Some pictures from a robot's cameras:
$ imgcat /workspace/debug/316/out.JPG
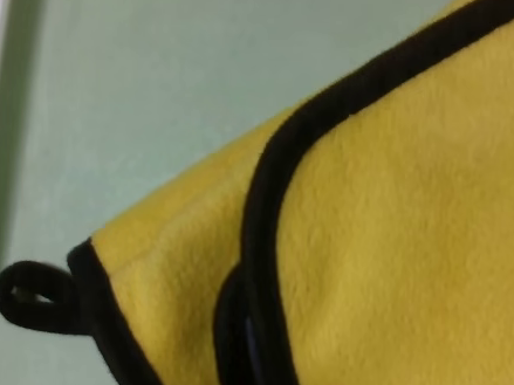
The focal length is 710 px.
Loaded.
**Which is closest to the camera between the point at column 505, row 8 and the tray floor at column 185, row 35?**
The point at column 505, row 8

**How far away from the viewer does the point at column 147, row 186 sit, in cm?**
Approximately 23.2 centimeters

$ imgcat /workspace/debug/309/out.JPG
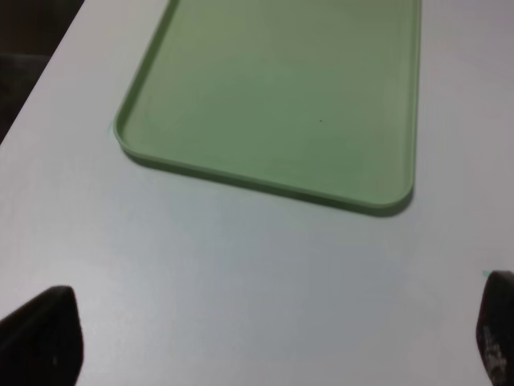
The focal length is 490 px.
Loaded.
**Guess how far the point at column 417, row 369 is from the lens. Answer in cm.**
Approximately 33.9 centimeters

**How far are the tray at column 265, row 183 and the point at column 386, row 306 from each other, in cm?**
Approximately 13.3 centimeters

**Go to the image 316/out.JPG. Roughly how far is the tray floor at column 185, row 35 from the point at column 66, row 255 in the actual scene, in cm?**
Approximately 8.2 centimeters

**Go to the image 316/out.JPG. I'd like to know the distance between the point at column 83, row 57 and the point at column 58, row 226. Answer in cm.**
Approximately 5.8 centimeters

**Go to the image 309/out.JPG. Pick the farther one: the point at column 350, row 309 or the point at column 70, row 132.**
The point at column 70, row 132

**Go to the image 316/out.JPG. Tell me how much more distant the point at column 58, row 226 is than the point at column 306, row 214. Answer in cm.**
Approximately 4.6 centimeters

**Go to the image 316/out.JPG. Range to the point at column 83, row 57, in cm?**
Approximately 24.3 centimeters

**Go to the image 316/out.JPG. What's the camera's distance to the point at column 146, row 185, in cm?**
Approximately 23.2 centimeters

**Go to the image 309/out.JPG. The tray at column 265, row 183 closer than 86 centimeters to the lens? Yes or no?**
Yes

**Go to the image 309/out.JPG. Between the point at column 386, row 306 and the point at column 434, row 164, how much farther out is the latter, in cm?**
Approximately 6.7 centimeters

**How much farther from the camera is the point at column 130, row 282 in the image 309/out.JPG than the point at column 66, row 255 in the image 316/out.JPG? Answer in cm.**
12.6 centimeters

